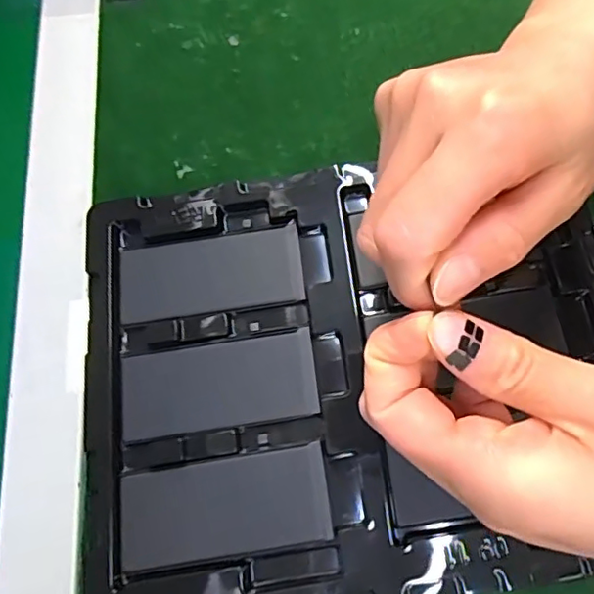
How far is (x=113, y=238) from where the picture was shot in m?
0.32

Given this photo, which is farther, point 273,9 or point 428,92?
point 273,9

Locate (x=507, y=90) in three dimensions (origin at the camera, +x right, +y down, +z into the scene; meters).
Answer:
(0.060, -0.059, 0.153)

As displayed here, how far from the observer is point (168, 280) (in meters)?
0.32

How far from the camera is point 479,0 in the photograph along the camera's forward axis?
34.9 cm

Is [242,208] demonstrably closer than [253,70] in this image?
Yes

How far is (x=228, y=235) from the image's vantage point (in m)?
0.33

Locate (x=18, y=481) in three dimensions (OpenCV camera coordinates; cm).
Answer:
(-13.8, 8.9, 31.4)

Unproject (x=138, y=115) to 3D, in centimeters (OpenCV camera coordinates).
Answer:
(-9.9, -11.6, 35.8)

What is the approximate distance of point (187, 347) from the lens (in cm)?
31.3

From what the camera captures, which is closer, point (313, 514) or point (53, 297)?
point (313, 514)

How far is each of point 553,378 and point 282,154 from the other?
0.23 m

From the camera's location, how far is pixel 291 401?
0.988ft

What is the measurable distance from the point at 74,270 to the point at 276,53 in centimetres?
18.2

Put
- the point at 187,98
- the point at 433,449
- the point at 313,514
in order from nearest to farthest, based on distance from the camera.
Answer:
1. the point at 433,449
2. the point at 313,514
3. the point at 187,98

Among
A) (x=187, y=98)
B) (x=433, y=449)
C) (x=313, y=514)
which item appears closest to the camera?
(x=433, y=449)

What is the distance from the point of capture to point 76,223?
0.34m

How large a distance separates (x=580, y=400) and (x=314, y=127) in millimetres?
239

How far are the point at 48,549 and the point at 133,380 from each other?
87 mm

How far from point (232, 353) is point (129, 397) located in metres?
0.06

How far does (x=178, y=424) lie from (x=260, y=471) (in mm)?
48

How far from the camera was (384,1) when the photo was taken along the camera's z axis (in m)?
0.36

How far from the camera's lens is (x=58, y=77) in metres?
0.38
